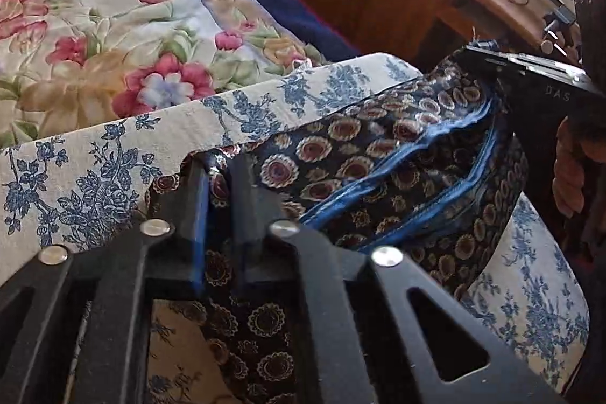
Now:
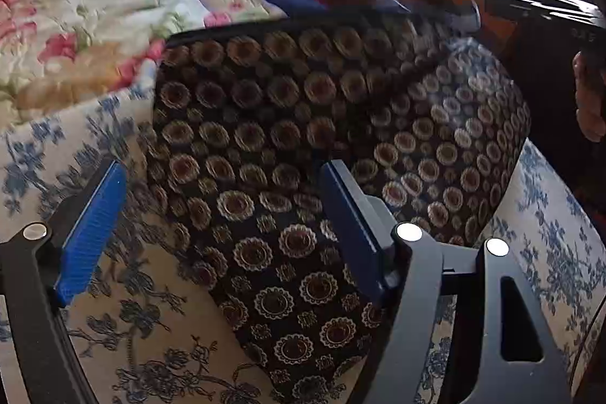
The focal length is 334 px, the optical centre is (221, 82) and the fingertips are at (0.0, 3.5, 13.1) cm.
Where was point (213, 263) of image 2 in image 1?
[205, 302]
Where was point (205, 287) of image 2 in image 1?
[195, 322]
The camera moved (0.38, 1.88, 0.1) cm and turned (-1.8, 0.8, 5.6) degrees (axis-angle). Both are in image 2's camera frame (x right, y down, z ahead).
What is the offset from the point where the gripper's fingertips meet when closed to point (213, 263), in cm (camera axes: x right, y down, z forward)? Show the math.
Same point in image 1: (205, 302)
Lens distortion: too large to triangulate
Depth by eye ≈ 13.6 cm
Right of the camera ≈ -0.4 cm
Down from the camera ≈ 8.2 cm
From the fingertips = (right, down, depth) - fingertips = (-0.4, 8.2, 13.6) - (0.0, 3.5, 13.1) = (-0.4, 4.7, 0.5) cm
Between the fingers? no
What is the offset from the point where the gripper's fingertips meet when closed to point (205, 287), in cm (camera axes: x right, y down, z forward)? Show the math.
Same point in image 1: (195, 322)
Lens distortion: too large to triangulate
Depth by eye ≈ 13.9 cm
Right of the camera ≈ -0.8 cm
Down from the camera ≈ 9.9 cm
From the fingertips = (right, down, depth) - fingertips = (-0.8, 9.9, 13.9) - (0.0, 3.5, 13.1) = (-0.8, 6.4, 0.8) cm
Between the fingers? no
